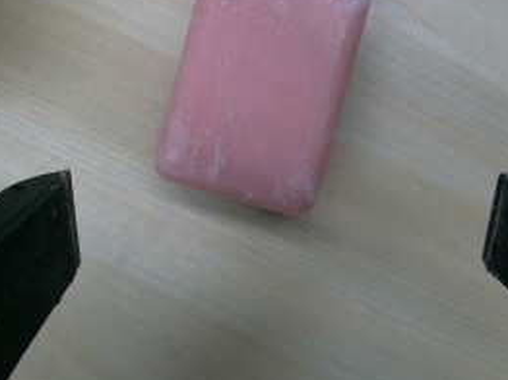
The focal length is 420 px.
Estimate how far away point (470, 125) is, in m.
0.152
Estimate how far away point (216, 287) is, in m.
0.159
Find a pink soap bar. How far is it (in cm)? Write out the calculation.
Position in the image: (280, 12)
Opposite edges: (182, 58), (340, 99)
Size in pixels = sqrt((340 - 182)^2 + (99 - 58)^2) = 163 px
Real size ≈ 4.9 cm
Distance from the camera = focal length * real size / size in pixels = 420 * 4.9 / 163 = 12.6 cm
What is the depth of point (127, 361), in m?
0.162
